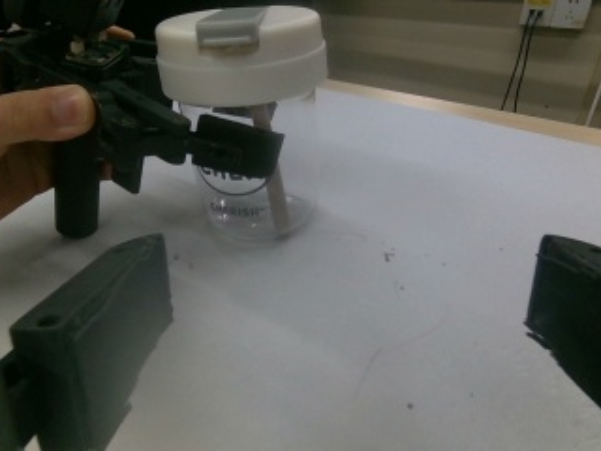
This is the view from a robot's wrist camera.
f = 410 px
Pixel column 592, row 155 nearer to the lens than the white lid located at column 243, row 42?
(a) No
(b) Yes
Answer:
(a) No
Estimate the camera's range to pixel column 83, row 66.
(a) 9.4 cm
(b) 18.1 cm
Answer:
(b) 18.1 cm
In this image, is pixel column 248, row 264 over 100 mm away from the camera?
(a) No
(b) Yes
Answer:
(b) Yes
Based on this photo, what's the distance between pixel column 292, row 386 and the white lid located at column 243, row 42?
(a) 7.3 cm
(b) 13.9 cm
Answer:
(b) 13.9 cm
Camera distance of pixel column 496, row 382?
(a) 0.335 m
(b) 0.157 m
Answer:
(b) 0.157 m
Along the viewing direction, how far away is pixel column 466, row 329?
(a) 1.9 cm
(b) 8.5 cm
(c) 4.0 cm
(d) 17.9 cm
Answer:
(d) 17.9 cm
